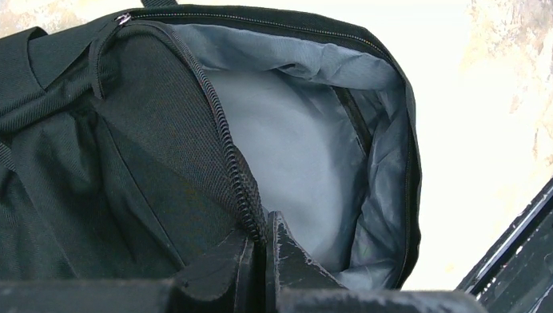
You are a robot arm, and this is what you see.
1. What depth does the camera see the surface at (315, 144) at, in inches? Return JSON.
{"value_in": 11.9}
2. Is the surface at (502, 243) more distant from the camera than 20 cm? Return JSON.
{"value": true}
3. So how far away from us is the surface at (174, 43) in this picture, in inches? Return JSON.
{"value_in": 8.0}
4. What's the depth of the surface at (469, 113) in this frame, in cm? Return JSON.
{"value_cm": 34.1}
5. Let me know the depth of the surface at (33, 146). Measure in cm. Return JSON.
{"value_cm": 23.7}
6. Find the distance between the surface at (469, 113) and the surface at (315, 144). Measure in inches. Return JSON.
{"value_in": 6.6}
